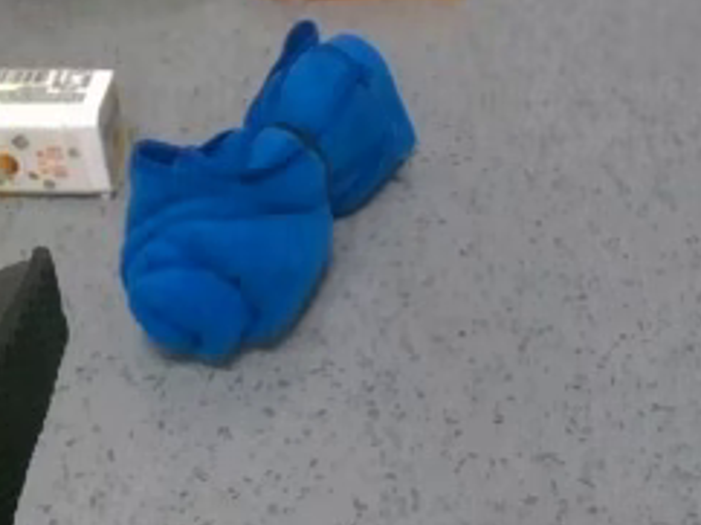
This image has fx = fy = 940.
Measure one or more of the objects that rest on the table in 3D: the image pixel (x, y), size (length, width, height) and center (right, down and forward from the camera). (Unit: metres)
blue cloth: [227, 242]; [0.080, 0.071, 0.053]; [-0.043, -0.002, 0.344] m

